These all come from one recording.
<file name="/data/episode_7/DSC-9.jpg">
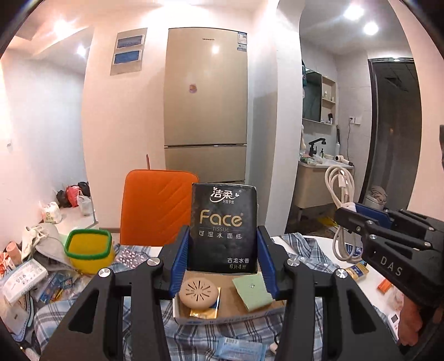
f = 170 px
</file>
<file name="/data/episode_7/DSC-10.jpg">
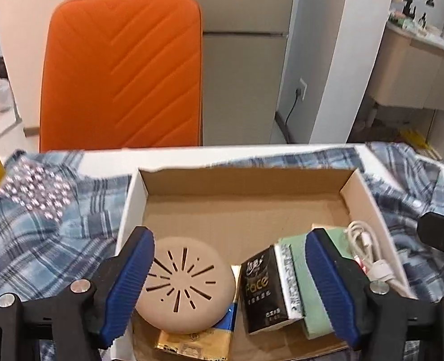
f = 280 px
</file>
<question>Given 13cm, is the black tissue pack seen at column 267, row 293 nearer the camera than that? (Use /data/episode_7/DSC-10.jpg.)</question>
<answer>No</answer>
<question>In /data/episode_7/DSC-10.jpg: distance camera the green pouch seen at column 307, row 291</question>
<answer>20.1cm</answer>
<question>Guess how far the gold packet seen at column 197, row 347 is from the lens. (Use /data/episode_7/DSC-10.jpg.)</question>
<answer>17.8cm</answer>
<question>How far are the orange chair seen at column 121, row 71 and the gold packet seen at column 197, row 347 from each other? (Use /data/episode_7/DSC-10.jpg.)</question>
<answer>47.0cm</answer>
